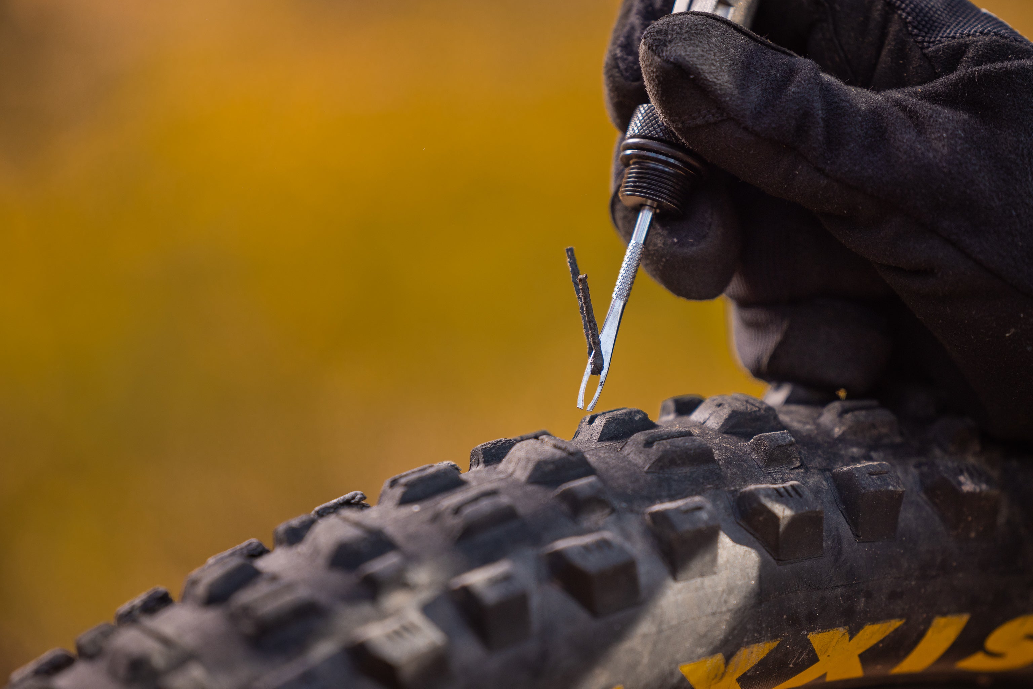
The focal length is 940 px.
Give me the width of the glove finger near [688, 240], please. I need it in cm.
2.2
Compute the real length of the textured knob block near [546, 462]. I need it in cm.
1.2
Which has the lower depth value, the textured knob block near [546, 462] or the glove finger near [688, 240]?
textured knob block
